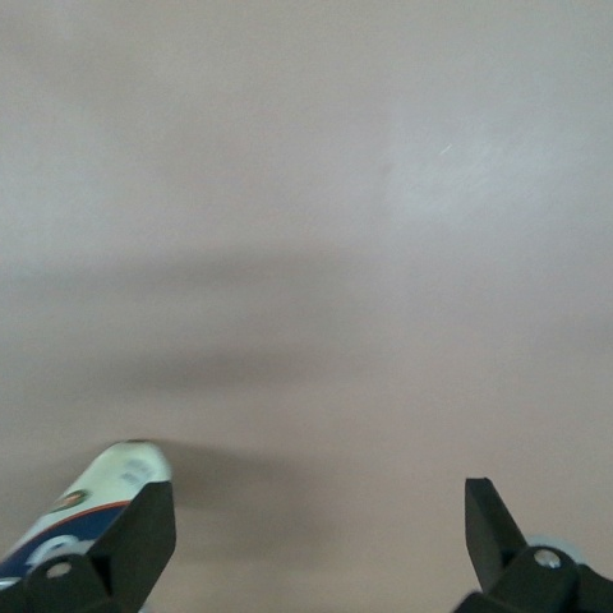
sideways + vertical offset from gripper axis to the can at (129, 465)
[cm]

Left: 18.8 centimetres / down: 11.3 centimetres

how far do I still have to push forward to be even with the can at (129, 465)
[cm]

26.9 centimetres

